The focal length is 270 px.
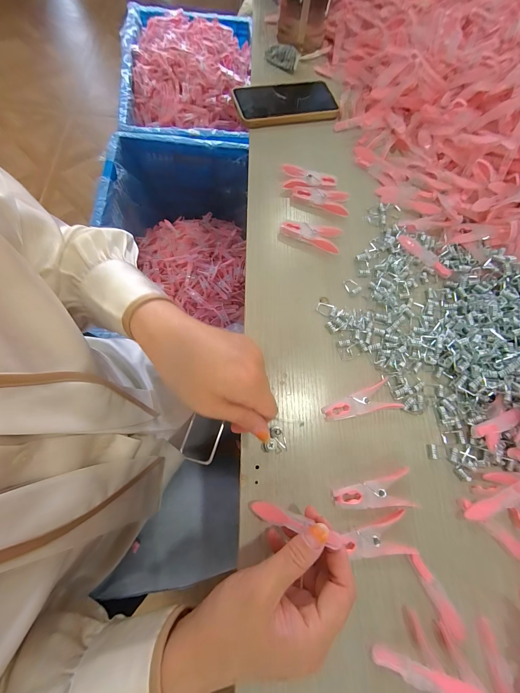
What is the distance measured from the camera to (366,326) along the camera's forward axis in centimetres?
31.5

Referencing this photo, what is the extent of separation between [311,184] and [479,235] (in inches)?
8.99

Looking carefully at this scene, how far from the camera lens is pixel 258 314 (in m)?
0.309

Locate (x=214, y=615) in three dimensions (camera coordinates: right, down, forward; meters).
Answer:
(-0.030, 0.176, 0.178)

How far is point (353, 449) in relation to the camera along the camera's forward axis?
0.923ft

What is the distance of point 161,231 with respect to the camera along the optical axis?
0.949 m

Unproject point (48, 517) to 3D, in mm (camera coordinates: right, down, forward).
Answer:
(-146, 118, 188)

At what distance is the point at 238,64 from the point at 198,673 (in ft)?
4.674

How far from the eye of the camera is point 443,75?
40.4 cm

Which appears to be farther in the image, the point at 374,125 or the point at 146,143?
the point at 146,143

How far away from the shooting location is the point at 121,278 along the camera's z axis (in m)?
0.254

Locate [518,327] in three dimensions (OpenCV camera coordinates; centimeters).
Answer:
(28.6, -2.1, 30.1)

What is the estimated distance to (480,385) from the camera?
0.290 metres

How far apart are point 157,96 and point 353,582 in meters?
1.260

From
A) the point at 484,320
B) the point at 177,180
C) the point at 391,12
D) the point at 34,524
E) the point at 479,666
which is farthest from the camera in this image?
the point at 177,180

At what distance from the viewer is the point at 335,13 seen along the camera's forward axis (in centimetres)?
45.6

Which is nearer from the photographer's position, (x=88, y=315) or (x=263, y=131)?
(x=88, y=315)

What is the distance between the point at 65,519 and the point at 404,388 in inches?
12.86

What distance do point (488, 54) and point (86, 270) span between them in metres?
0.609

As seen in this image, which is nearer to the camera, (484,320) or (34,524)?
(34,524)

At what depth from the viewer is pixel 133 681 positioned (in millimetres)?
178

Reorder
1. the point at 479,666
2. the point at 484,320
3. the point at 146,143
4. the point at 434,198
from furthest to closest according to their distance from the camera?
the point at 146,143, the point at 434,198, the point at 484,320, the point at 479,666

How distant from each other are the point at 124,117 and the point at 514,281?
1.073 meters
